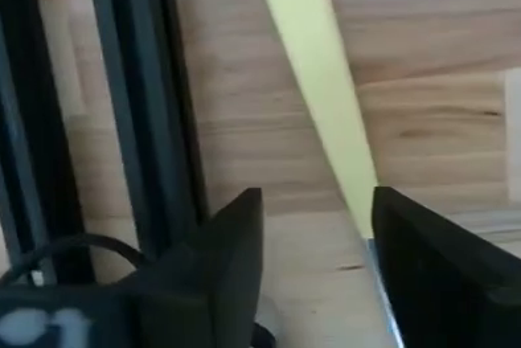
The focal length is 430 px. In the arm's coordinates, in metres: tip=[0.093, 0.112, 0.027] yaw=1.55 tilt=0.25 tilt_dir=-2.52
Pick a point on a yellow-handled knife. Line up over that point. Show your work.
Yellow-handled knife: pixel (312, 48)
Spot straight below the gripper: (330, 171)
Error right in the picture ≈ -0.006 m
Error up in the picture ≈ 0.041 m
Picture right, in the arm's axes = (cos(yaw), sin(yaw)) = (cos(1.55), sin(1.55)) = (0.021, 1.000)
Picture up, in the arm's axes = (-sin(yaw), cos(yaw)) = (-1.000, 0.021)
Move = error right × picture right + error up × picture up = -0.006 × (0.021, 1.000) + 0.041 × (-1.000, 0.021) = (-0.041, -0.005) m
New position = tip + move = (0.093, 0.112) + (-0.041, -0.005) = (0.052, 0.107) m
Distance to move = √((-0.041)² + (-0.005)²) = 0.041 m
Lined up already (within 0.02 m)? 0.041 ≥ 0.02, so no
